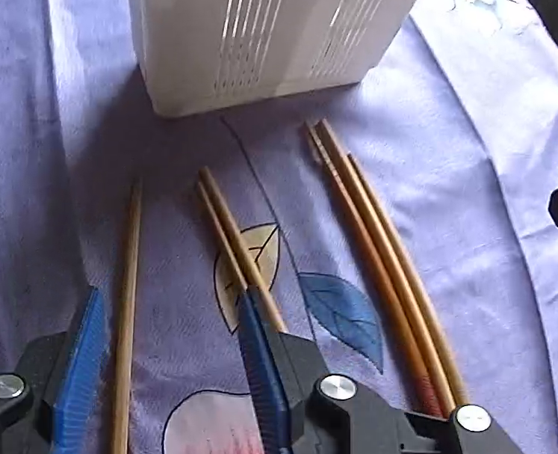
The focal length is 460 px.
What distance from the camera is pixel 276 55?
210 mm

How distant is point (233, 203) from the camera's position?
0.741 feet

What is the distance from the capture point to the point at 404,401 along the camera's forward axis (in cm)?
21.3

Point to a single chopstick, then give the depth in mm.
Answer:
(123,335), 190 mm

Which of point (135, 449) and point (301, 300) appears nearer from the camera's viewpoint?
point (135, 449)

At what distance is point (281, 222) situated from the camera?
0.750 feet

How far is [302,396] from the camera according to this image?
8.5 centimetres

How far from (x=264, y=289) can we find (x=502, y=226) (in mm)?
158

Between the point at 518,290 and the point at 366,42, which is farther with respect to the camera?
the point at 518,290

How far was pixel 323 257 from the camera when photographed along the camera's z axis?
0.748ft

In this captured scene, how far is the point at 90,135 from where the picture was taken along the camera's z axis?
0.22 m

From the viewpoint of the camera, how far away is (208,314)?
8.07 inches

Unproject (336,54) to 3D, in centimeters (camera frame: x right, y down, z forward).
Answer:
(3.3, -8.8, 22.8)

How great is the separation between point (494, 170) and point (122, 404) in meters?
0.25

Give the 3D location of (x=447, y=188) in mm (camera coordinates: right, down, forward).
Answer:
(101, -21, 260)

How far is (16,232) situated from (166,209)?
0.07m

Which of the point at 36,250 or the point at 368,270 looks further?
the point at 368,270

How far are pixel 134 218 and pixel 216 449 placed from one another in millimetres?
114
